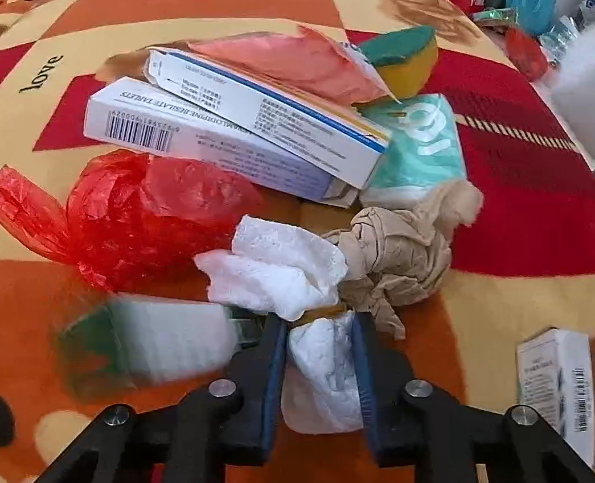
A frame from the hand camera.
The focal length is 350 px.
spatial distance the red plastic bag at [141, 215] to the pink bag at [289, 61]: 0.095 meters.
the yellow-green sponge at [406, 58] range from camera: 0.165 meters.
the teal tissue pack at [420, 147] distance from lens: 0.172 meters.
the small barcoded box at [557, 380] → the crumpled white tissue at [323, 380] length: 0.111 meters.
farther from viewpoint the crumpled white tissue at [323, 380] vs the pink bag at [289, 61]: The pink bag.
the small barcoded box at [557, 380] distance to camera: 0.117 meters.
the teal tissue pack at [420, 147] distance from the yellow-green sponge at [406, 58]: 0.051 meters.
